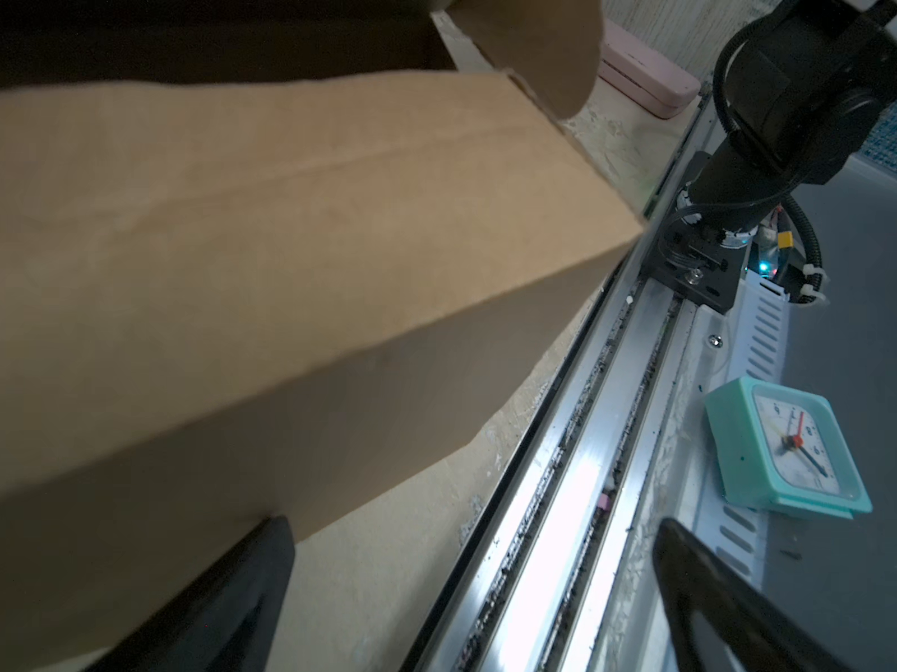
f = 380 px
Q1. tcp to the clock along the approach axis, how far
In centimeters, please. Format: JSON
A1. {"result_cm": 7.8}

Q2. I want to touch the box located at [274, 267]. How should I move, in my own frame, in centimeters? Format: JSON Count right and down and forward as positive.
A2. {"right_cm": -2.7, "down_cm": -7.0, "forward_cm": -0.9}

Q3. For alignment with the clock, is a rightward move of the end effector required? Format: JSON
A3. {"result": true}

